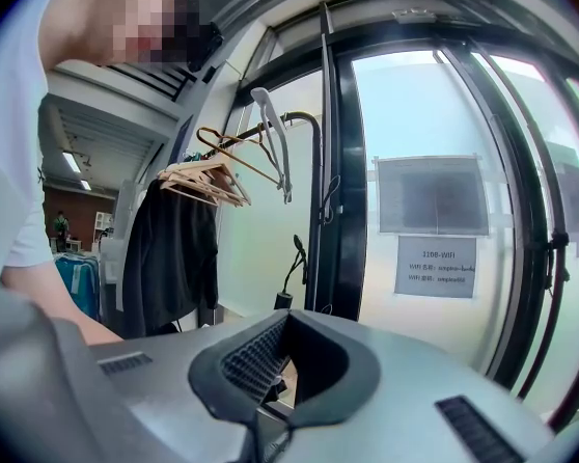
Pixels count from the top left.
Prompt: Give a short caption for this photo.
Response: Clothes rack beside frosted glass panels

Prompt: Can you tell if the spot at (383,306) is more than 210 mm away from the camera? Write 1 for yes and 0 for no.
Response: 1

Prompt: Between the spot at (407,210) and the spot at (186,124), which is at greater depth?
Response: The spot at (186,124).

Prompt: The paper sign at (435,266) from the spot at (186,124), distance? (in mm)
Response: Approximately 1829 mm.

Prompt: What's the camera depth reading for the paper sign at (435,266)? (in mm)
Response: Approximately 412 mm.

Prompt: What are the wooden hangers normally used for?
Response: They are used for hanging up clothes.

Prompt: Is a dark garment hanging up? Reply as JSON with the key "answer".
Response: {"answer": "yes"}

